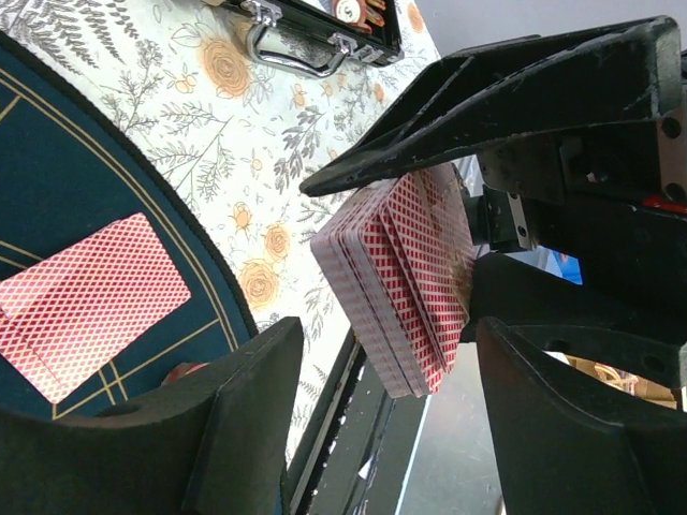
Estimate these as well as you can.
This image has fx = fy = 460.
I need the approach-axis distance from the fingertips to the floral cloth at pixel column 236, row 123. Give it in cm. About 23.3 cm
Relative to my fingertips, how far to the side is the floral cloth? Give it in cm. Left 12.5 cm
